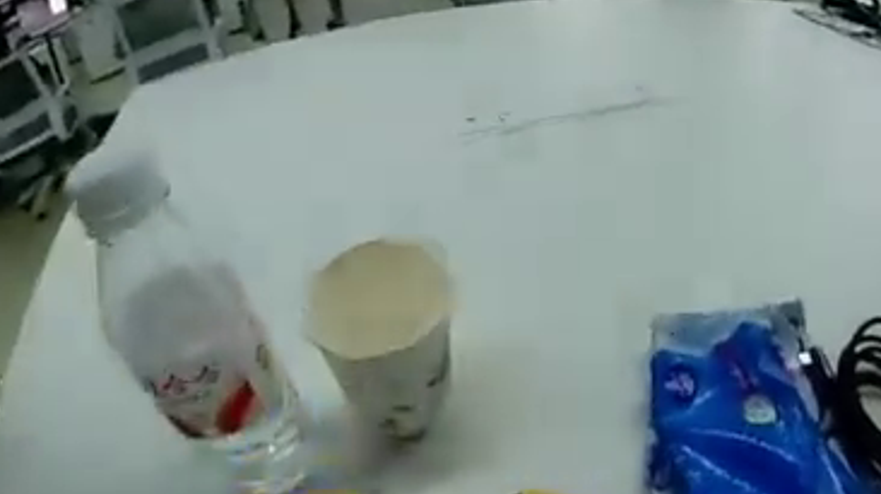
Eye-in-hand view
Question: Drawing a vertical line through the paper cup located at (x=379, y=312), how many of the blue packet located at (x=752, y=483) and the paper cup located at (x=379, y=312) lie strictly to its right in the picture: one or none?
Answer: One.

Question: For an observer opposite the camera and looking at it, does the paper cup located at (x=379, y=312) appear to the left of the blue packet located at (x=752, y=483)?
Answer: No.

